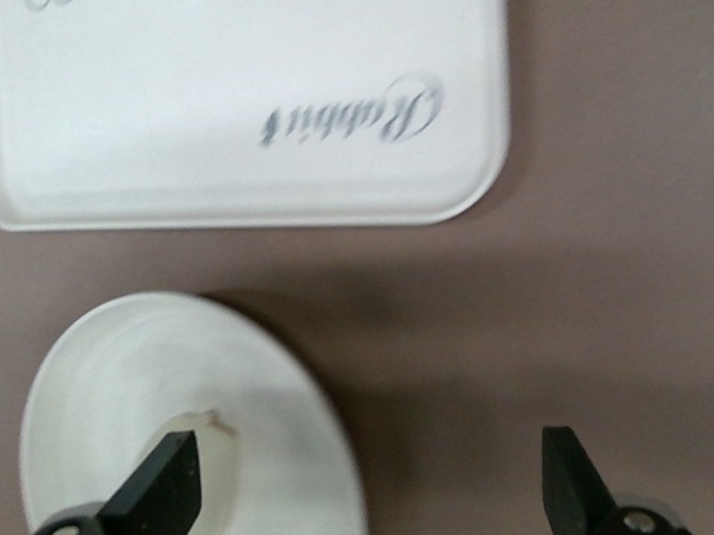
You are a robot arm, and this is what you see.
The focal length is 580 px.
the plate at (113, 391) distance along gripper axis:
14 cm
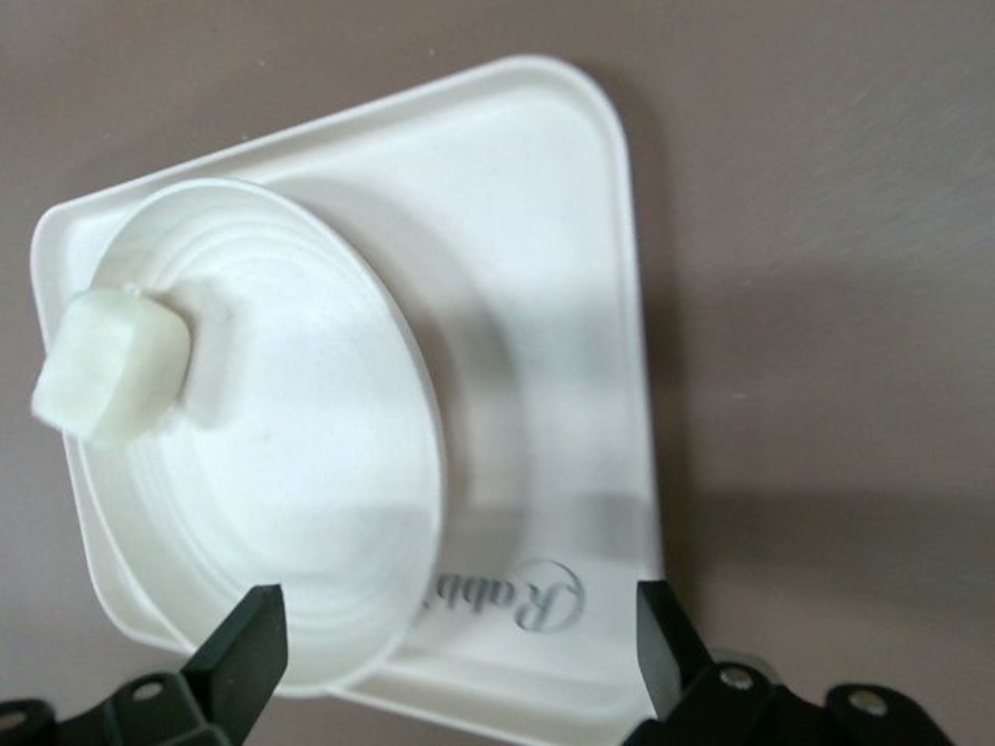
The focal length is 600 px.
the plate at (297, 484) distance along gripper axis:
9 cm
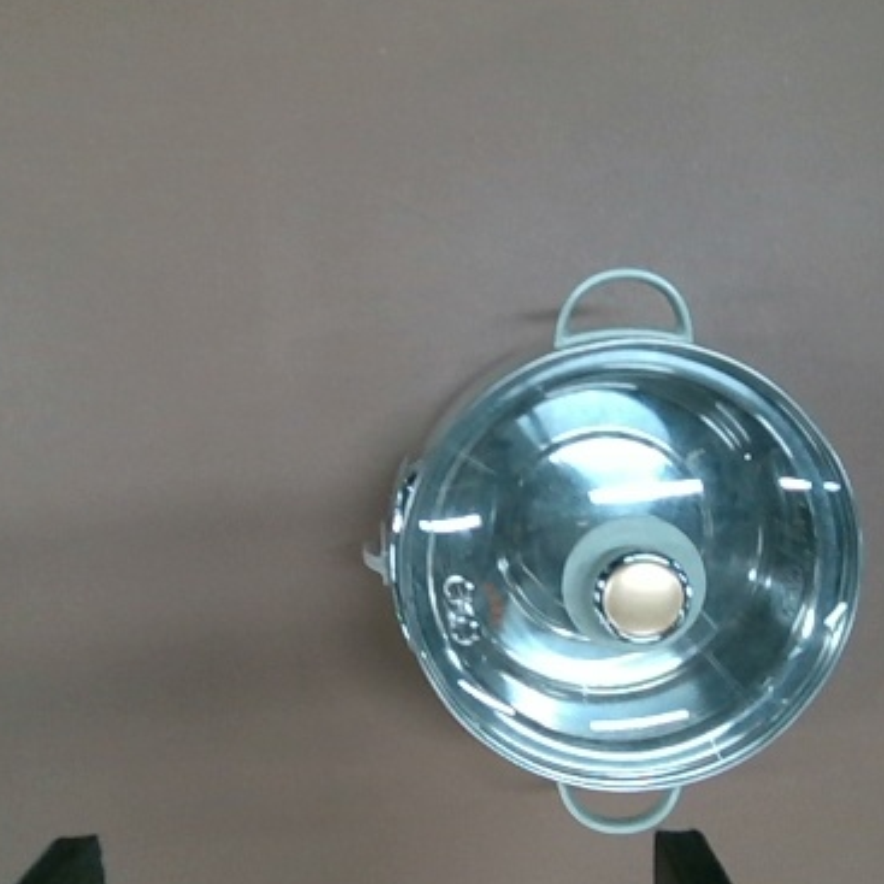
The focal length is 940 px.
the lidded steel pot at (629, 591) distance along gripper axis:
27 cm
